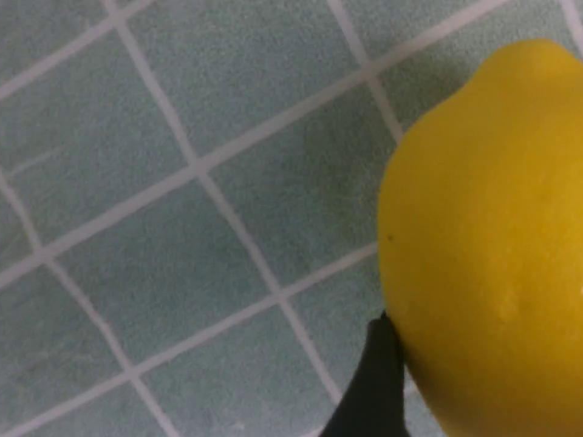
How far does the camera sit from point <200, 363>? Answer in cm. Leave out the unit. 16.4
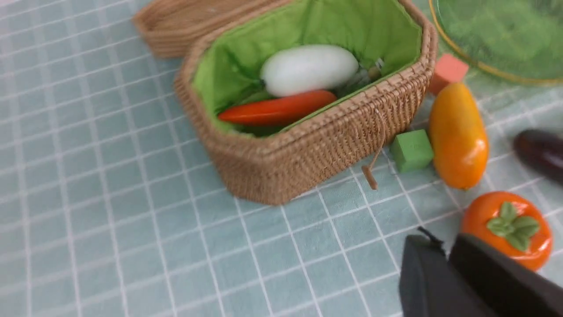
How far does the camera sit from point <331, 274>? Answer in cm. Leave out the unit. 43.8
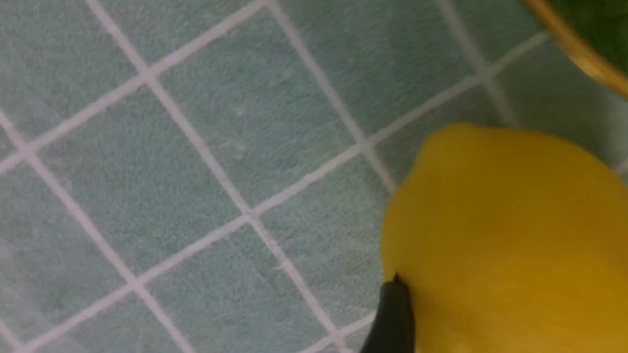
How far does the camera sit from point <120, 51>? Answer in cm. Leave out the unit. 16.0
